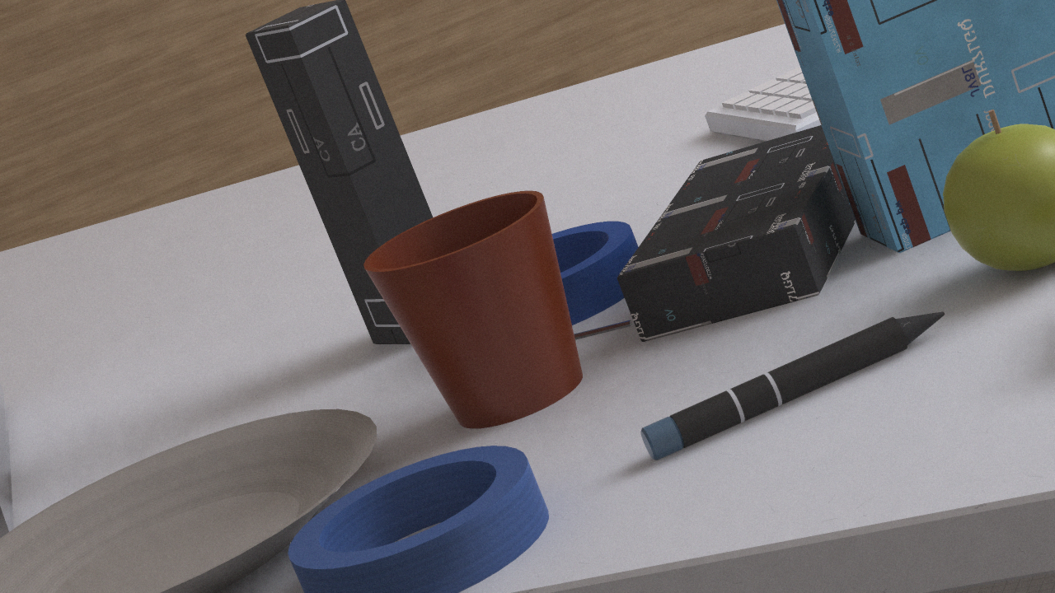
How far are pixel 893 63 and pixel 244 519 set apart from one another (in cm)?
35.8

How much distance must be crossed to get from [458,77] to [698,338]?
291.8 cm

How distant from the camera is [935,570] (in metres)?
0.892

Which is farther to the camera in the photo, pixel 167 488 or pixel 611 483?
pixel 167 488

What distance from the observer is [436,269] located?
1132 mm

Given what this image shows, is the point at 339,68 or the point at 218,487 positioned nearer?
the point at 218,487

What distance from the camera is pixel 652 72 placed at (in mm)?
1804

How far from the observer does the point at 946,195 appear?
1086 millimetres

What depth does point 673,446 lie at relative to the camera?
103.6 cm

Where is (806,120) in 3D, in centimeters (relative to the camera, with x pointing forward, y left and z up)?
(143.6, -15.6, 9.8)

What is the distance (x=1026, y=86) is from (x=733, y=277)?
160 millimetres

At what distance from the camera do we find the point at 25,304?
186.4 centimetres

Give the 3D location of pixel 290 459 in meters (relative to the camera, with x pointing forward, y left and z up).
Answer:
(1.196, 0.110, -0.076)

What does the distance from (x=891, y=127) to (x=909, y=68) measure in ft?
0.091

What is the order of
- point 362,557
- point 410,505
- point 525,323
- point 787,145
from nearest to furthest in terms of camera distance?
point 362,557 → point 410,505 → point 525,323 → point 787,145

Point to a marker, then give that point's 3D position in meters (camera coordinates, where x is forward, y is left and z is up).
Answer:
(783,384), at (1.041, -0.103, -0.035)

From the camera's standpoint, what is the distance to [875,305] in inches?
44.31

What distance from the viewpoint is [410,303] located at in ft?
3.764
